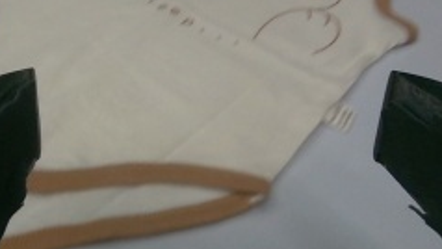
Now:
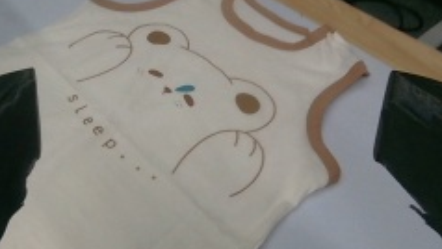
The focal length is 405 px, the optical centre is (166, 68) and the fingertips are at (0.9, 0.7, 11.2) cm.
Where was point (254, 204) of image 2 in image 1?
[339, 56]
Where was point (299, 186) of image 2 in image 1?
[380, 42]
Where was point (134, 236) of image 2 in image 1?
[228, 82]
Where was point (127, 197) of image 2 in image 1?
[214, 57]
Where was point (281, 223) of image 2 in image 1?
[368, 69]
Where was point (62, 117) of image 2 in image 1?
[136, 6]
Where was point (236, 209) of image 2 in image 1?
[323, 60]
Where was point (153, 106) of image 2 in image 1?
out of view
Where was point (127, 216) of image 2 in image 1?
[217, 69]
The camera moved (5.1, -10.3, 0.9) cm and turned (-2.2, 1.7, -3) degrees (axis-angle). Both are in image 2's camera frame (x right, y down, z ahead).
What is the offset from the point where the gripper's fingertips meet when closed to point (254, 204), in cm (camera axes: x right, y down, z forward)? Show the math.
In image 1: (339, 56)
Lens distortion: small
Without the rotation = (339, 56) rotated by (2.2, -1.7, 3) degrees = (326, 49)
Parallax in y = 49 - 204 = -155 px
Pixels from centre = 49 - 68 = -19 px
Depth = (focal length × move down - pixels from centre × move ahead) / parallax = (405 × (-10.3) - (-19) × 0.9) / (-155) = (-4171.5 - (-17.1)) / (-155) = -4154.4 / (-155) = 26.8 cm
Right of the camera = (x - centre x) × depth / focal length = (254 - 166) × 26.8 / 405 = 5.8 cm
Down from the camera = (y - centre y) × depth / focal length = (204 - 68) × 26.8 / 405 = 9.0 cm
From the fingertips = (right, down, depth) - fingertips = (5.8, 9.0, 26.8) - (0.9, 0.7, 11.2) = (4.9, 8.3, 15.6) cm
If I closed now, would that point be between the fingertips? no
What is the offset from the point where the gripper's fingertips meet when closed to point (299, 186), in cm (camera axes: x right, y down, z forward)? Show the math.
In image 1: (380, 42)
Lens distortion: small
Without the rotation = (380, 42) rotated by (2.2, -1.7, 3) degrees = (367, 38)
Parallax in y = 38 - 186 = -148 px
Pixels from centre = 38 - 68 = -30 px
Depth = (focal length × move down - pixels from centre × move ahead) / parallax = (405 × (-10.3) - (-30) × 0.9) / (-148) = (-4171.5 - (-27)) / (-148) = -4144.5 / (-148) = 28.0 cm
Right of the camera = (x - centre x) × depth / focal length = (299 - 166) × 28.0 / 405 = 9.2 cm
Down from the camera = (y - centre y) × depth / focal length = (186 - 68) × 28.0 / 405 = 8.2 cm
From the fingertips = (right, down, depth) - fingertips = (9.2, 8.2, 28.0) - (0.9, 0.7, 11.2) = (8.3, 7.5, 16.8) cm
If I closed now, would that point be between the fingertips? no
